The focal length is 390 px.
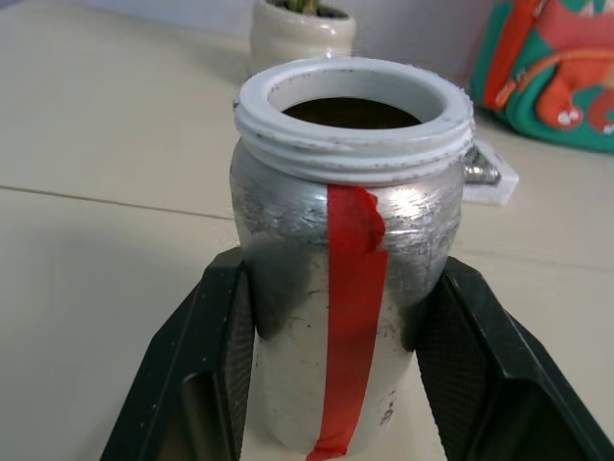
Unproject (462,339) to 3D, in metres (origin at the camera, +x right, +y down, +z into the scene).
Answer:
(0.027, 0.019, 0.066)

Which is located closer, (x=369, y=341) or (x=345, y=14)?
(x=369, y=341)

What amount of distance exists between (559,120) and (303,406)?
451mm

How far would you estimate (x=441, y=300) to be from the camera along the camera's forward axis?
0.075 metres

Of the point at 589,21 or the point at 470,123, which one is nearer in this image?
the point at 470,123

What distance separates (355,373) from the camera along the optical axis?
0.081 metres

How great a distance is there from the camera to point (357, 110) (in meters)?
0.084

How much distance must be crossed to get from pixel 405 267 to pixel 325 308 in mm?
16

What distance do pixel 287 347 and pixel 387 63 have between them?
0.063 metres

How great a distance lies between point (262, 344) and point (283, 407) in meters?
0.019

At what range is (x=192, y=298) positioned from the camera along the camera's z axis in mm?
71

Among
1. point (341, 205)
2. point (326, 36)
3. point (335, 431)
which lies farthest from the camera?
point (326, 36)

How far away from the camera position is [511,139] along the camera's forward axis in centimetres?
42.7

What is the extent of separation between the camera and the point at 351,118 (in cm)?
8.5

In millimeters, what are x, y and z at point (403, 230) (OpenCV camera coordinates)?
(15, 0, 62)

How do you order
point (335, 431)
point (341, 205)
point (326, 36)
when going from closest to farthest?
point (341, 205), point (335, 431), point (326, 36)

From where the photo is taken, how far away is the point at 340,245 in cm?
6.2

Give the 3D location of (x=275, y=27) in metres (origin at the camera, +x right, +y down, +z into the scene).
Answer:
(-0.031, -0.198, 0.378)

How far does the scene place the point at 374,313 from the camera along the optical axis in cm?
7.0

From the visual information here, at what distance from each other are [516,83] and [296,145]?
442 mm

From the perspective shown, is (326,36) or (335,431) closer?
(335,431)

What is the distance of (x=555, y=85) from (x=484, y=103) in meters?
0.072

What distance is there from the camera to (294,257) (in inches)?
2.59
